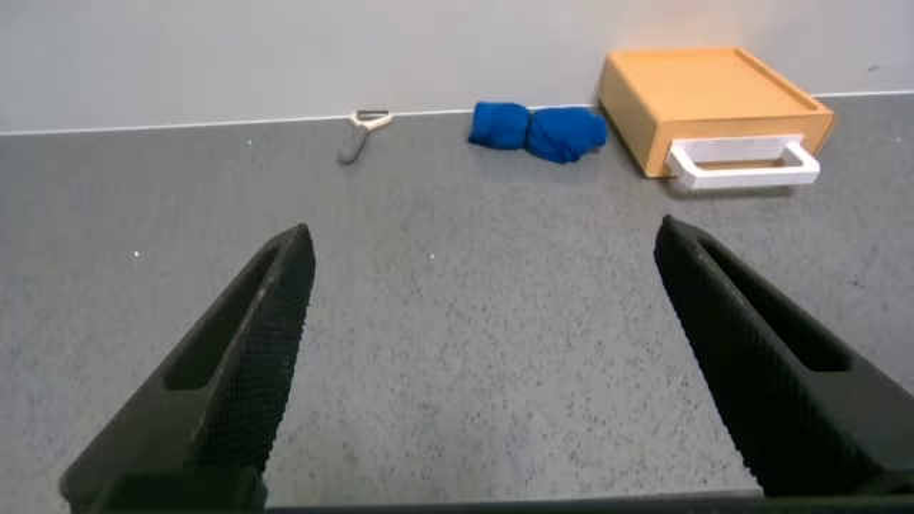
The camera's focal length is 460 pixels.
Tell me the actual length of the handle located at (766, 147). I need it in centimetres. Just the number.
15.3
Camera distance of the handle located at (766, 147) (centimetres)? Just the number.
52.1
